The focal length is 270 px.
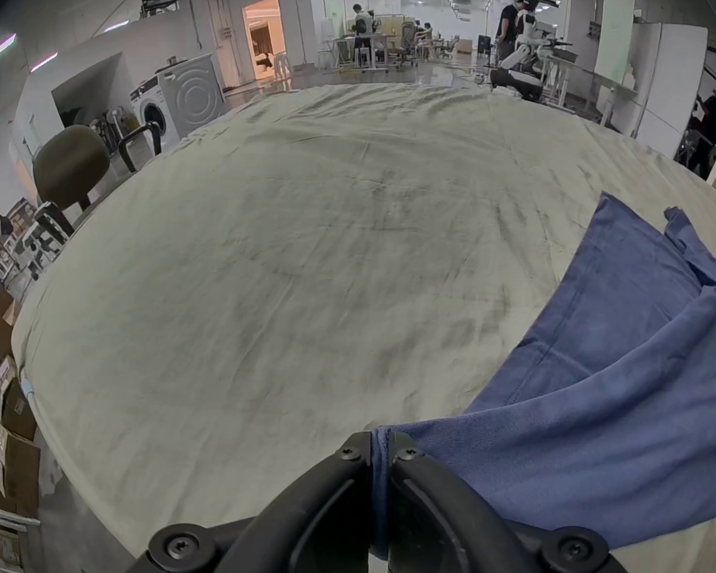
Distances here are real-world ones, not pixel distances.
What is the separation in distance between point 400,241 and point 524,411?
15.9 centimetres

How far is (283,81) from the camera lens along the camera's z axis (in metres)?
4.47

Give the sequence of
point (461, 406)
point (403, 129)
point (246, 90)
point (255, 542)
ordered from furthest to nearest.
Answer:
point (246, 90), point (403, 129), point (461, 406), point (255, 542)

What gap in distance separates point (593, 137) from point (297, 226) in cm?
73.8

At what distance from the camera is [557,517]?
8.2 centimetres

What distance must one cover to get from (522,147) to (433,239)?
30.2cm

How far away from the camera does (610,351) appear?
0.13m

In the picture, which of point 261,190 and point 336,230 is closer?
point 336,230

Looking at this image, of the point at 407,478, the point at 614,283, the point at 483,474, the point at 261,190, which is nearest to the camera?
the point at 407,478

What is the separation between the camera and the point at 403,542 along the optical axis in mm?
65

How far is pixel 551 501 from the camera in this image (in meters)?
0.09

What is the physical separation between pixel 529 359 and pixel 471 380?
0.136 feet

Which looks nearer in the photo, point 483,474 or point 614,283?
point 483,474

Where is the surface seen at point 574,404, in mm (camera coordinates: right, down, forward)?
(122, 64, 113)

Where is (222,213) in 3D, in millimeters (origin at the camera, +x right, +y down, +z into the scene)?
(-161, -89, 297)

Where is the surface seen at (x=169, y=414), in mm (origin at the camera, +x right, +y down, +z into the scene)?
(-135, 85, 150)

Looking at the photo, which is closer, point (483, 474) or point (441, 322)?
point (483, 474)

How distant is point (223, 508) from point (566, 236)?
353 millimetres

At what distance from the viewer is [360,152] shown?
35.3cm

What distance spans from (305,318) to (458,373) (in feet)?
0.35

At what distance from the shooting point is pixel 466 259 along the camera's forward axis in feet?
0.68

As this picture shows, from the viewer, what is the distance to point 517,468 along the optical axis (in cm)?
10.6

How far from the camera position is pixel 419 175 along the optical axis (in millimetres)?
296
